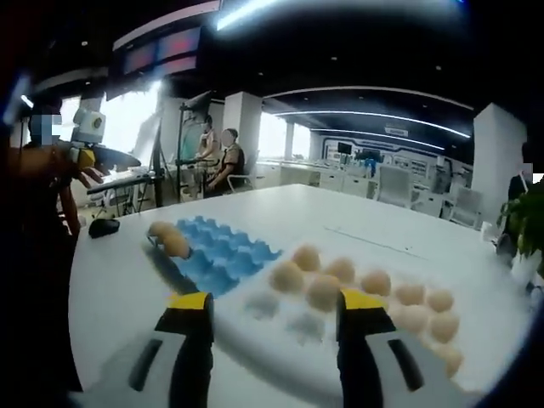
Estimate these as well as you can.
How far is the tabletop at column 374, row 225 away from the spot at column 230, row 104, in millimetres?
Roughly 4660mm in a straight line.

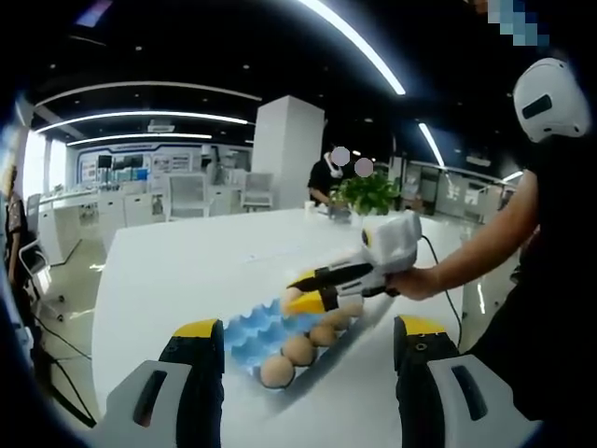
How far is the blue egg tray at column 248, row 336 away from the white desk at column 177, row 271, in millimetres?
Roughly 324mm in a straight line.

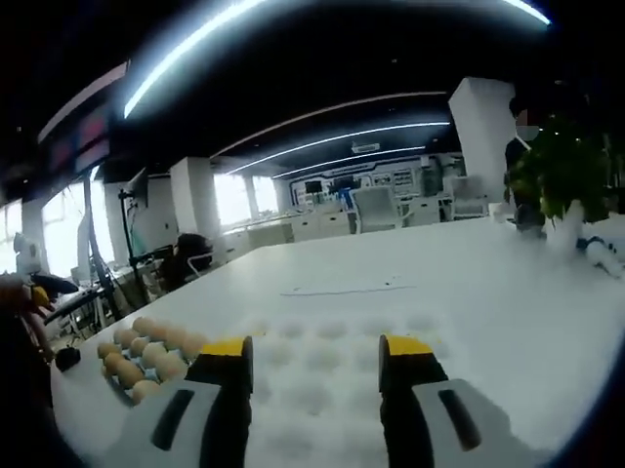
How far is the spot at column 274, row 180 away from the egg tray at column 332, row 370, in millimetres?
Roughly 6211mm in a straight line.

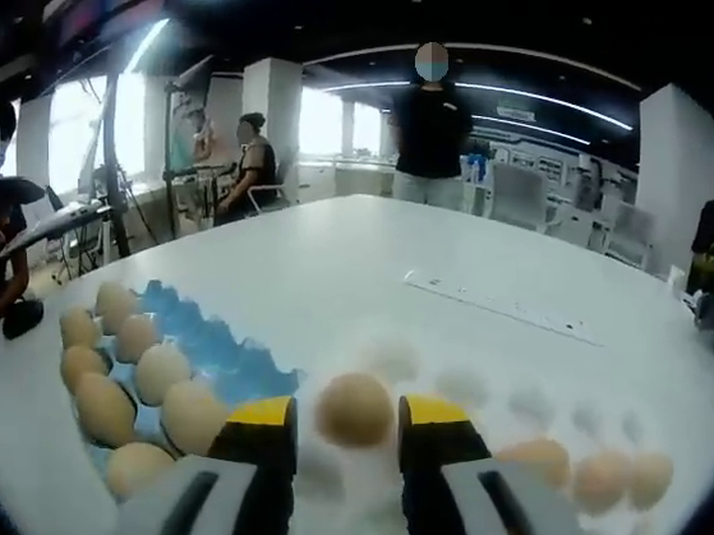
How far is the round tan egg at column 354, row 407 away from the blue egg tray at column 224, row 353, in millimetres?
Roughly 112mm in a straight line.

